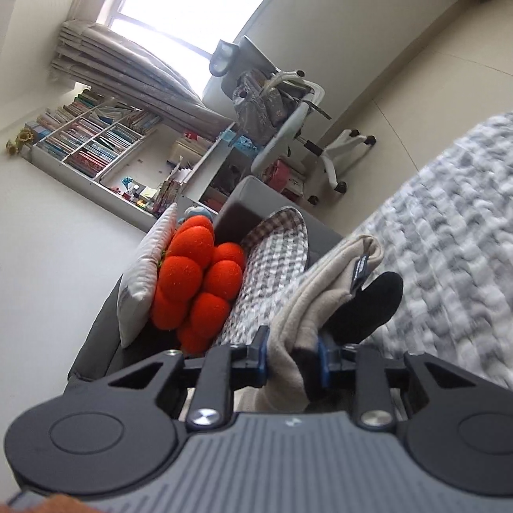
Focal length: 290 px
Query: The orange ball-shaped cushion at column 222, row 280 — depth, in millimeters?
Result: approx. 805 millimeters
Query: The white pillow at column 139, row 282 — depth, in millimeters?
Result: approx. 742 millimeters
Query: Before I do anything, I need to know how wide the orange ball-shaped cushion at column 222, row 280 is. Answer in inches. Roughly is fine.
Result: approx. 4 inches
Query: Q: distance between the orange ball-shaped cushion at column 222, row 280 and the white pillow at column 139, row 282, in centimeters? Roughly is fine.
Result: approx. 24 centimeters
